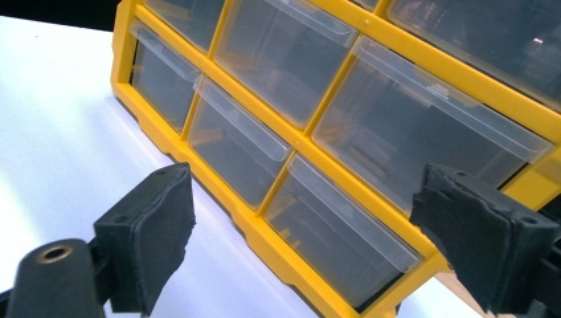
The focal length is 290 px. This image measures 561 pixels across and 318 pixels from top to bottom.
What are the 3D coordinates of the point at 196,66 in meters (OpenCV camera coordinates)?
(-0.079, -0.087, 0.273)

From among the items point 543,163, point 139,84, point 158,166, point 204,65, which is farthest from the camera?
point 139,84

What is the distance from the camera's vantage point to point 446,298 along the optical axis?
338 mm

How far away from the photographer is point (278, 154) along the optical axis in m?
0.231

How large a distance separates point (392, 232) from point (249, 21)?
19.6cm

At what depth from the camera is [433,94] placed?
0.161m

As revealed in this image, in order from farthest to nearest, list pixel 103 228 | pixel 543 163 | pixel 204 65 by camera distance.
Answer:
1. pixel 204 65
2. pixel 543 163
3. pixel 103 228

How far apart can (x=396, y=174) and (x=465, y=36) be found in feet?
0.290

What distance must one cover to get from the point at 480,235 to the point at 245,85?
0.692 ft

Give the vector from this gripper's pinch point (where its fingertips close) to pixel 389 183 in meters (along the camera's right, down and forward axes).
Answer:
(0.065, 0.010, 0.082)

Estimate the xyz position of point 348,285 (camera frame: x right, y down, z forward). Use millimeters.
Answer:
(55, 101, 230)

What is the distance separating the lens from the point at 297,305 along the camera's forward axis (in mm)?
243

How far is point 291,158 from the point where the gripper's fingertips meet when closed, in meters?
0.119

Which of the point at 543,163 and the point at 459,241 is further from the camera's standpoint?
the point at 543,163

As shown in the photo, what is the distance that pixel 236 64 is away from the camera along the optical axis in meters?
0.250

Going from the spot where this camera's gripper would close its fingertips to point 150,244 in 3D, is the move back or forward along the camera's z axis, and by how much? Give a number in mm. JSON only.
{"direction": "back", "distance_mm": 43}

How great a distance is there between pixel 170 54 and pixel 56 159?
0.141 m

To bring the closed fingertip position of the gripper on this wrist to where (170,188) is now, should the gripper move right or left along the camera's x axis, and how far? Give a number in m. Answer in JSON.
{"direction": "left", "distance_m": 0.040}

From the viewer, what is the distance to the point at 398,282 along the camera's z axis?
198 mm

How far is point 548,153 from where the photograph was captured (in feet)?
0.460

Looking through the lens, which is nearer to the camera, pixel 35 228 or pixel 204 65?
pixel 35 228

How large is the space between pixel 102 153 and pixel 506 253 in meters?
0.315

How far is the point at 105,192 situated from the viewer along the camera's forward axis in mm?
249

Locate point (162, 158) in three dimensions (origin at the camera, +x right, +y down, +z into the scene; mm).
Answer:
(-129, -1, 313)

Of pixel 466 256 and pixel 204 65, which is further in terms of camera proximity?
pixel 204 65

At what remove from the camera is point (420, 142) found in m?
0.179

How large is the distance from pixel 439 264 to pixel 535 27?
138 mm
